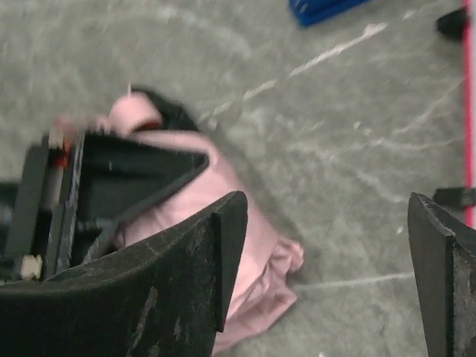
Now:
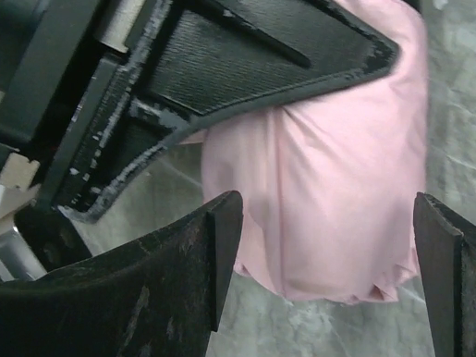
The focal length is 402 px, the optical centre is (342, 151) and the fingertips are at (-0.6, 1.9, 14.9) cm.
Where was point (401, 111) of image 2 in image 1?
[225, 180]
